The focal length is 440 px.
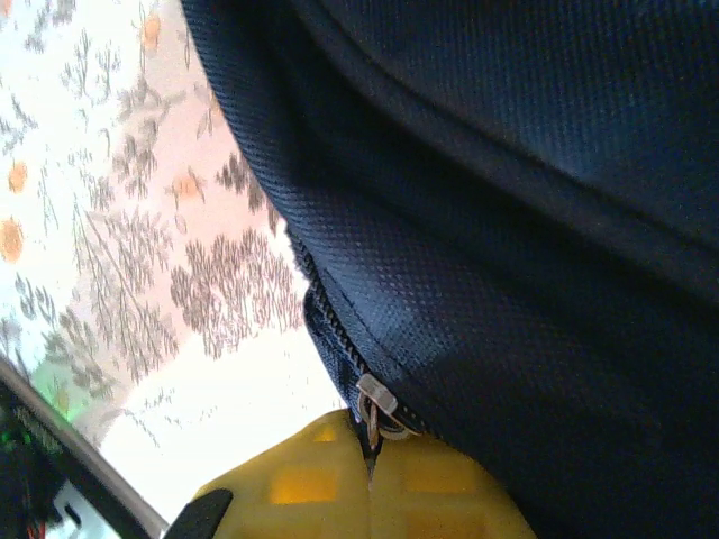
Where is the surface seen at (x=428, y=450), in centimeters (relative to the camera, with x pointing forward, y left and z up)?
(7.3, -1.1, -3.0)

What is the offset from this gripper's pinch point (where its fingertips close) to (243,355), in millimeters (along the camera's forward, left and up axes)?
(87, 50, 0)

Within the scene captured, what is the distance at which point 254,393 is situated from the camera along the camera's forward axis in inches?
6.99

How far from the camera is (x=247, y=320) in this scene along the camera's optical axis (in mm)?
178

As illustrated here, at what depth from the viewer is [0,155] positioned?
0.880ft

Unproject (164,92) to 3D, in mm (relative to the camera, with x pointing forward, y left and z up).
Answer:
(198, 90, 81)

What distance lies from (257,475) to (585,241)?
7.0cm

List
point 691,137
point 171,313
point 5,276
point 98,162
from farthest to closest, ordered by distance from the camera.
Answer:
point 5,276, point 98,162, point 171,313, point 691,137

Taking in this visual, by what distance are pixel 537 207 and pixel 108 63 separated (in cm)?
22.8

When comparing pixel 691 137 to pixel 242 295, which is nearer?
pixel 691 137

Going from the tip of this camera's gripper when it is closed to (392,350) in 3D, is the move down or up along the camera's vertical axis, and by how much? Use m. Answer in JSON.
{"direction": "up", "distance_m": 0.020}

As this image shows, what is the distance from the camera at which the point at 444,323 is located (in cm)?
7.8

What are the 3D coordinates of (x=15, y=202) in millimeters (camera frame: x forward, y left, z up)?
(262, 210, 40)

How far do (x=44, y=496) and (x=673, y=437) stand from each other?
0.29m

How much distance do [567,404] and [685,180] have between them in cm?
4.7

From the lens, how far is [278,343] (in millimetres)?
171

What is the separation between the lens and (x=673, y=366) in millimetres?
76

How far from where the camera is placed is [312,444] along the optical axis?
0.250 feet

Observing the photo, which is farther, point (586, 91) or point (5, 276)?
point (5, 276)

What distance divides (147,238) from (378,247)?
161 millimetres

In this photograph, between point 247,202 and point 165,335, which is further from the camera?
point 165,335

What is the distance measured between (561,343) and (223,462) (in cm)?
16.3

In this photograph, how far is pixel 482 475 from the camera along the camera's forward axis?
0.217 feet

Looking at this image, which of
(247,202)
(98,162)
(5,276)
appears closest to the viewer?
(247,202)

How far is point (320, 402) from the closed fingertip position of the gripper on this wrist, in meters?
0.07

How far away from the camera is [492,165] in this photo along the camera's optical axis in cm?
8.7

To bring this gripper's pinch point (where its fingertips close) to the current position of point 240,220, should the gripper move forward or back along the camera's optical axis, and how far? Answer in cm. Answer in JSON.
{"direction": "forward", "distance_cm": 8.6}
